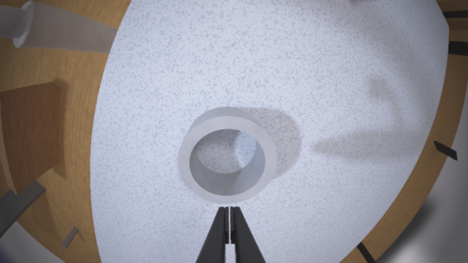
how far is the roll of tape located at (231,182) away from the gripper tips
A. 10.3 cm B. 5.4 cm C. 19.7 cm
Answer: A
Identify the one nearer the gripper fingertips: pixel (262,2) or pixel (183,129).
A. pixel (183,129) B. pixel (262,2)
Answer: A
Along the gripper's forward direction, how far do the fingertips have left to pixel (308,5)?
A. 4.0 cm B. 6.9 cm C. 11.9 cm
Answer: C
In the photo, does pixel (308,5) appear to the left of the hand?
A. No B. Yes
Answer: A
